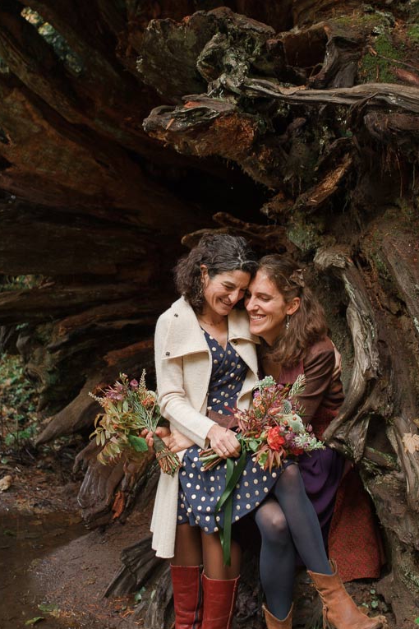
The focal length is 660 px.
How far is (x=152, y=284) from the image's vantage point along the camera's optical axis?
6584mm

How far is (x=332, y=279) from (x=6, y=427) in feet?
15.9

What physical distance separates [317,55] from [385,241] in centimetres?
151

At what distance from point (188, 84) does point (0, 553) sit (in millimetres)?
3629

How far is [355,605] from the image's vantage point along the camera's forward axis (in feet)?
10.8

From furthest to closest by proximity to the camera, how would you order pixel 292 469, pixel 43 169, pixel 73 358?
pixel 73 358
pixel 43 169
pixel 292 469

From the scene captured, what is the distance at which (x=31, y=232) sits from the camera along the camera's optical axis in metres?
5.88

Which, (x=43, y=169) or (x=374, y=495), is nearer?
(x=374, y=495)

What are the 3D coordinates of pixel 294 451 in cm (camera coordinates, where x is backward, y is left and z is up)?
(-333, -42, -68)

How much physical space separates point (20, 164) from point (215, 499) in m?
3.37

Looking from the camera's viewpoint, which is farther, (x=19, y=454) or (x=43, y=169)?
(x=19, y=454)

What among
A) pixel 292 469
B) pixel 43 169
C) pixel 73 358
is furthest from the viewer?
pixel 73 358

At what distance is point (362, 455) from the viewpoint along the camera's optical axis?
133 inches

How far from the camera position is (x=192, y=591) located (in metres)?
3.64

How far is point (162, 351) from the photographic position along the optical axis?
11.9 ft

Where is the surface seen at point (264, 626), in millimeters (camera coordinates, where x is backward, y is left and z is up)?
(-3898, -317, -1810)

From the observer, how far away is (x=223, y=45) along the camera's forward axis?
3774 mm

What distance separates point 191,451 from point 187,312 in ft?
2.51

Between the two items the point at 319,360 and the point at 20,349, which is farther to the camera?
the point at 20,349

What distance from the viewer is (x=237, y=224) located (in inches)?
198

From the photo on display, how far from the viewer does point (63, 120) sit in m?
5.49

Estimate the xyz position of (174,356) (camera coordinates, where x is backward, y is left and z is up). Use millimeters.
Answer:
(-3582, 189, -226)

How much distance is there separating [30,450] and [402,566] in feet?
14.9
